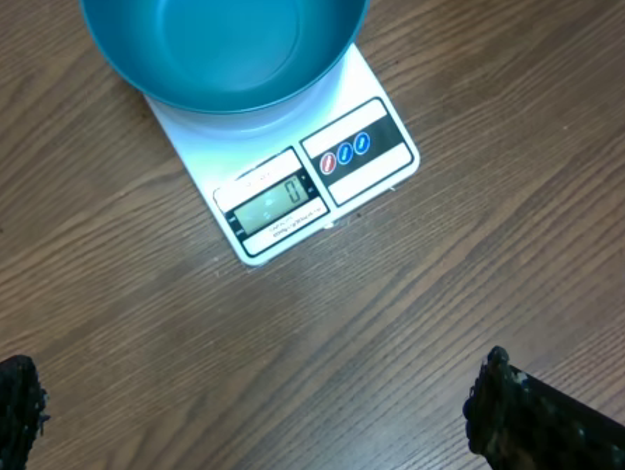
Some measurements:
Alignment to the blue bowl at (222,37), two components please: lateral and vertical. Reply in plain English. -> Just 0.030 m left and 0.048 m up.
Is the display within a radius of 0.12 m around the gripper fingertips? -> no
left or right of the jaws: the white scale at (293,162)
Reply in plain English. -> Right, judging by the image.
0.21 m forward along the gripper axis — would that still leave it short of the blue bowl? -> yes
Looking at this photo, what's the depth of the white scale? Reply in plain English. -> I'd say 0.329 m.
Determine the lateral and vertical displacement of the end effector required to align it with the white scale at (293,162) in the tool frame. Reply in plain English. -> It's 0.021 m right and 0.034 m down.
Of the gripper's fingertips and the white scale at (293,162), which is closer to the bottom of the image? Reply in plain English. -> The gripper's fingertips are nearer the bottom of the image than the white scale at (293,162).
